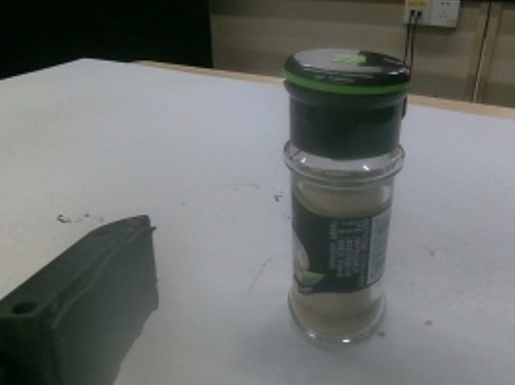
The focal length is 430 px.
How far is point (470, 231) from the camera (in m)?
0.238
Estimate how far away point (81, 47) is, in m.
1.025
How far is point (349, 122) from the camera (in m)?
0.127
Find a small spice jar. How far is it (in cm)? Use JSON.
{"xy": [345, 83], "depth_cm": 12.2}
